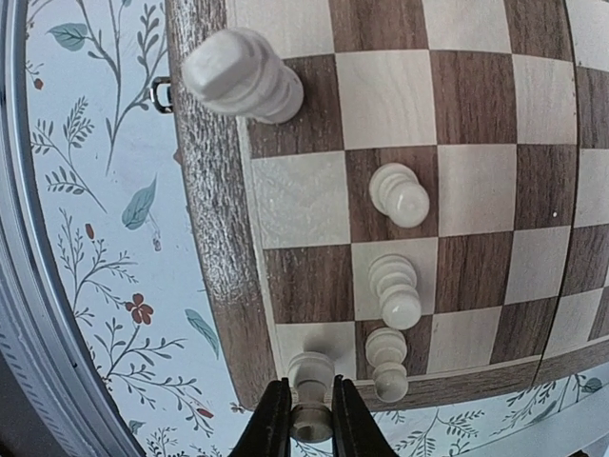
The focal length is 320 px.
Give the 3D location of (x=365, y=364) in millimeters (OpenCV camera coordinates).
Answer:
(24, 55, 121)

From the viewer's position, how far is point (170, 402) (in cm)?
17.5

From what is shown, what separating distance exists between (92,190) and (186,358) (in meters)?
0.10

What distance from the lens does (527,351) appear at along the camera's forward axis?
0.372 ft

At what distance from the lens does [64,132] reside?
128 millimetres

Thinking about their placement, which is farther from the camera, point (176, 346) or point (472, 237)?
point (176, 346)

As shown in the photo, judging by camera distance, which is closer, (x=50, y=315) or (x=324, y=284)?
(x=324, y=284)

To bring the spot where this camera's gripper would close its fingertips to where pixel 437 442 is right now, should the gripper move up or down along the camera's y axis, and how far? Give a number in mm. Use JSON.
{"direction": "down", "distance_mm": 89}

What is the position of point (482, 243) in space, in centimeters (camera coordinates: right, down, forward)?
(6.2, 0.6, 10.2)

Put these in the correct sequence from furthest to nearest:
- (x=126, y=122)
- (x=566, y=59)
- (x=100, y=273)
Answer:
(x=100, y=273) > (x=126, y=122) > (x=566, y=59)

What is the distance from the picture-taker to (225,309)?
11.9cm

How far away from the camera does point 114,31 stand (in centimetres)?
11.2

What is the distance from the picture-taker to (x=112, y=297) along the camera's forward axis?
0.504 feet

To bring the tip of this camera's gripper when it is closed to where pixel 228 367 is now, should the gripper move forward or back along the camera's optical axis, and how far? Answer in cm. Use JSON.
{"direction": "forward", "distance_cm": 3.5}

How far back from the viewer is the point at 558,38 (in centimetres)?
7.7

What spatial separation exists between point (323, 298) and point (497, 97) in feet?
0.30

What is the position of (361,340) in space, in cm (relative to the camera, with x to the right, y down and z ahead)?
(2.1, 4.3, 11.7)

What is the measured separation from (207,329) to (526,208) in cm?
15.1

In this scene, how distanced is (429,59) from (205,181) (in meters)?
0.08

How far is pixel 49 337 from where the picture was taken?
0.567 ft

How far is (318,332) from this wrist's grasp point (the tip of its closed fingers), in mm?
28

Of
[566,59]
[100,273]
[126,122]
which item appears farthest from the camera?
[100,273]

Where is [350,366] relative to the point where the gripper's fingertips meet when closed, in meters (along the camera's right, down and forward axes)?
(0.017, 0.004, 0.028)

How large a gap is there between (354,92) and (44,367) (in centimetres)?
28.8

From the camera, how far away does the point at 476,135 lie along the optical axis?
92 mm

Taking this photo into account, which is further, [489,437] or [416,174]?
[489,437]

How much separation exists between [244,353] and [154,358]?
0.253ft
